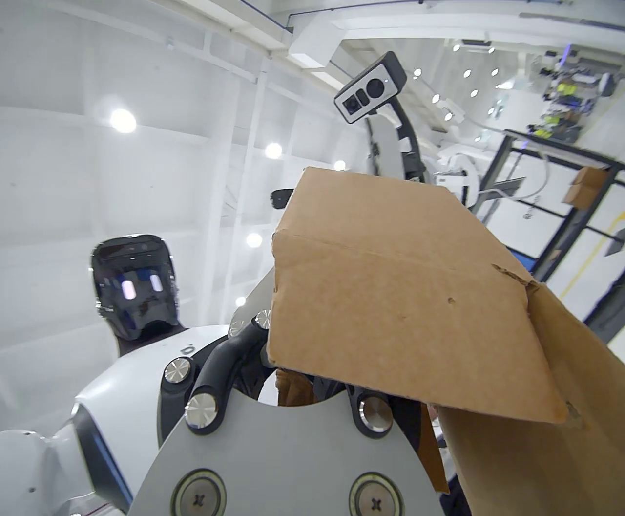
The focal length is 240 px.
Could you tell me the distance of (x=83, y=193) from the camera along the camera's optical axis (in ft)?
8.619

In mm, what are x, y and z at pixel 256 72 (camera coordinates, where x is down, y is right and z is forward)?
(-2391, -505, 2975)

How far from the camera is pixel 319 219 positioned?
7.7cm

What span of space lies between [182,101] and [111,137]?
90.3 centimetres

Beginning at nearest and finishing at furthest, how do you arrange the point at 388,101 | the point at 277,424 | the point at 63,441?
the point at 277,424 < the point at 388,101 < the point at 63,441

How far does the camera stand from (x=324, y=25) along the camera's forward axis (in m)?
2.401

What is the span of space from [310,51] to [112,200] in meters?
2.906

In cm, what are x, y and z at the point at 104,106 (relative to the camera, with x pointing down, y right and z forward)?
(-158.6, -202.5, 240.0)

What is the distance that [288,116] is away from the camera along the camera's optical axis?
3498 millimetres

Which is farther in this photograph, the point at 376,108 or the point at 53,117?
the point at 53,117

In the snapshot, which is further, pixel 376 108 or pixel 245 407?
pixel 376 108

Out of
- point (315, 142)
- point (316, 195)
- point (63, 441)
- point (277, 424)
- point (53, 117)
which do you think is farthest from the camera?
point (315, 142)

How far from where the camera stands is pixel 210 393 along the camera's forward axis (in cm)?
6.4

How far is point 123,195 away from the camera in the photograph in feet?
9.361

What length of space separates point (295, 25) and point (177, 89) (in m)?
1.557

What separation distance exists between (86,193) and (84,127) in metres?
0.718

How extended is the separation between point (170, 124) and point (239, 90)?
3.221ft

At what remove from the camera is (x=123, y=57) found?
2306 mm

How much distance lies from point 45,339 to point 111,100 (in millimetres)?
3015

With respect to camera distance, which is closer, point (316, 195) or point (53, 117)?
point (316, 195)

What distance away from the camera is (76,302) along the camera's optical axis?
2.957 meters

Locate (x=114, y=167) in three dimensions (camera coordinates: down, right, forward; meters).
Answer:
(-1.018, -2.102, 2.689)

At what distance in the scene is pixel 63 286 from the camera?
282.6cm
